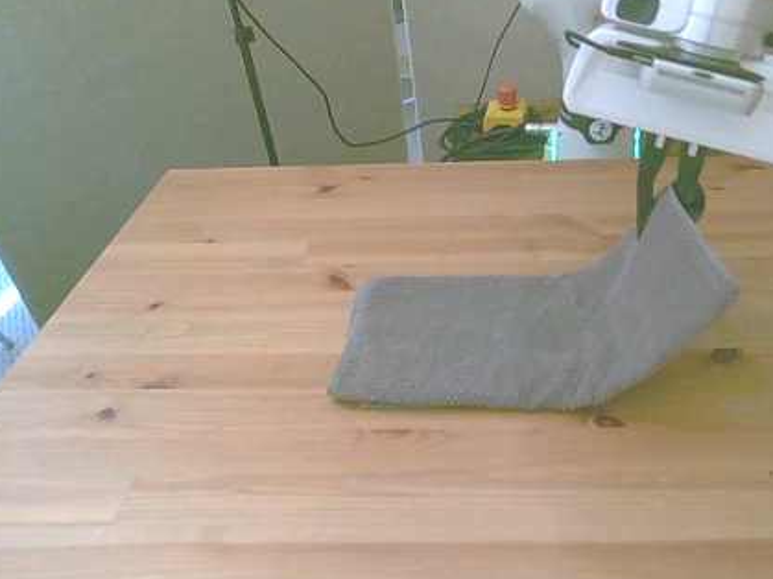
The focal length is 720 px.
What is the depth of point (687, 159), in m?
0.593
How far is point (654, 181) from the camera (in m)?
0.606
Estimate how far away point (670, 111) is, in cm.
57.5
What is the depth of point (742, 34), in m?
0.524
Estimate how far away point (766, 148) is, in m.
0.568
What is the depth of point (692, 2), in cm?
52.3
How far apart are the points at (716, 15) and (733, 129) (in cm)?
9.6
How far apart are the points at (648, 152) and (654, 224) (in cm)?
6.4
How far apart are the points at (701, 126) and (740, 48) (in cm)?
7.0
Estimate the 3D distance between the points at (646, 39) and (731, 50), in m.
0.063
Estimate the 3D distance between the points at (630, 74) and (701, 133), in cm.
7.4
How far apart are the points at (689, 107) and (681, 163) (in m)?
0.048
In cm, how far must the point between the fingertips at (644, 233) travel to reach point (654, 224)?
1.9
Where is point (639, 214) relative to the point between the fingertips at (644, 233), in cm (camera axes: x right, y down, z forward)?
-0.8, -1.6, -1.6
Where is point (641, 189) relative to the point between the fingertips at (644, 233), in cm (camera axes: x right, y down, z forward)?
-0.8, -3.8, -2.5
